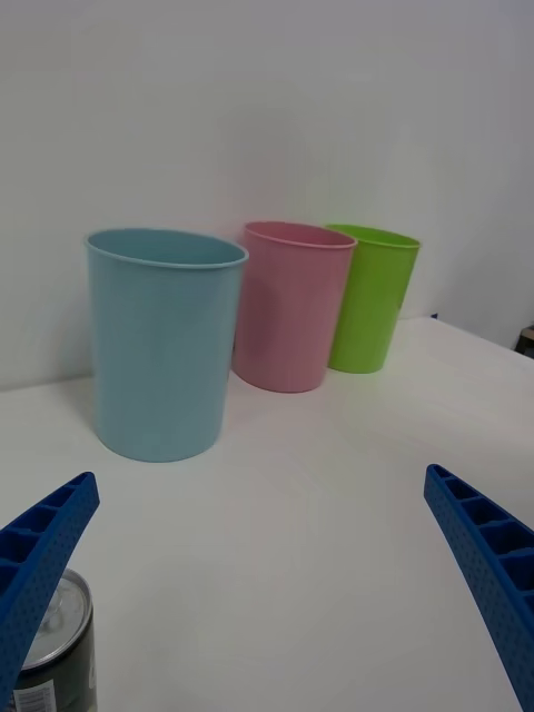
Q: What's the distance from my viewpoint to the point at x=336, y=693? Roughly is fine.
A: 29 cm.
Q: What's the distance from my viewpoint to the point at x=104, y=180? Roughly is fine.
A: 52 cm.
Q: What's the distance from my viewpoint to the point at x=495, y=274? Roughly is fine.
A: 118 cm.
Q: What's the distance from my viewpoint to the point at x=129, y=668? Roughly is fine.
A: 29 cm.
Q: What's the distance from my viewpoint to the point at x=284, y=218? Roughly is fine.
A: 70 cm.
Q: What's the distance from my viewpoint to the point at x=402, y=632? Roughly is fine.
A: 34 cm.
